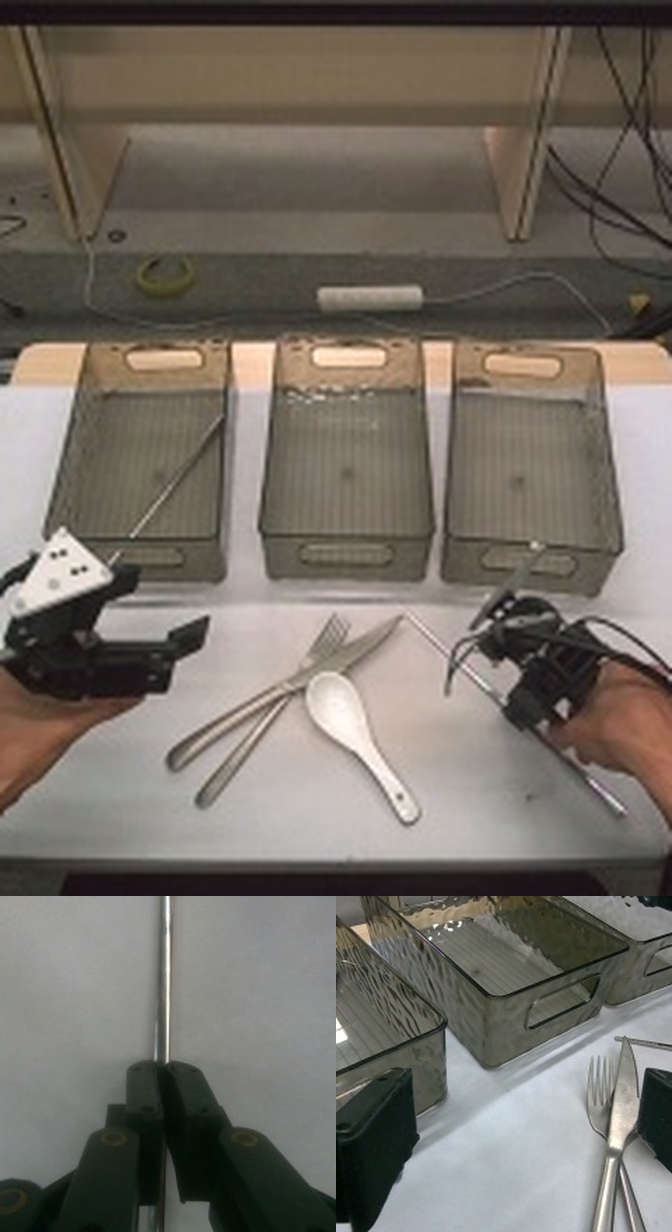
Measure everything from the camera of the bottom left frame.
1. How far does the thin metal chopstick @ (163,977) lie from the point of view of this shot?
Somewhere near 10.4 centimeters.
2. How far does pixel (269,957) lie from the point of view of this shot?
Somewhere near 10.6 centimeters.
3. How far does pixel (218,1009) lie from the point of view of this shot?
Somewhere near 10.7 centimeters.
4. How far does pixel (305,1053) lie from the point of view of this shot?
Somewhere near 11.2 centimeters.
